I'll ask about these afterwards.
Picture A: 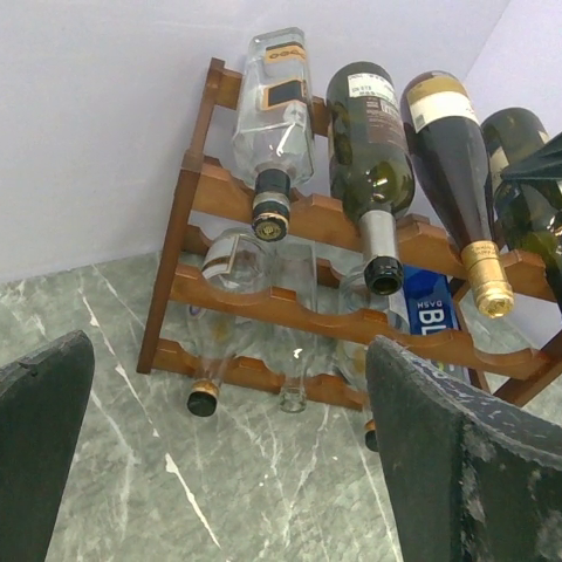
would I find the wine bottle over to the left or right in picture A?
right
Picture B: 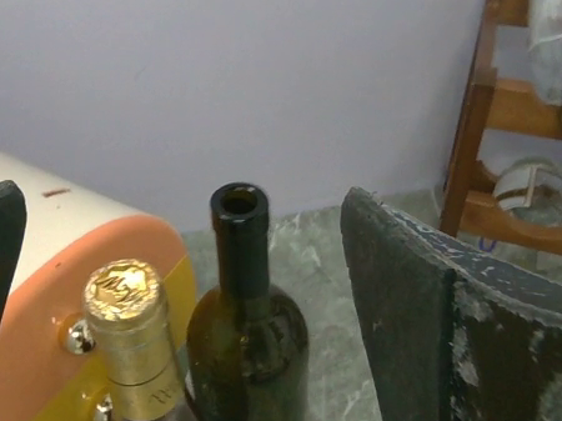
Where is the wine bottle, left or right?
left
